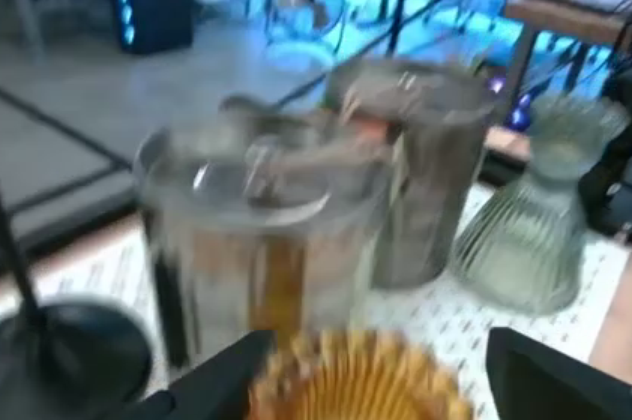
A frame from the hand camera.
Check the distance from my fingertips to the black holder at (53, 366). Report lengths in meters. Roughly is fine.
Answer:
around 0.13 m
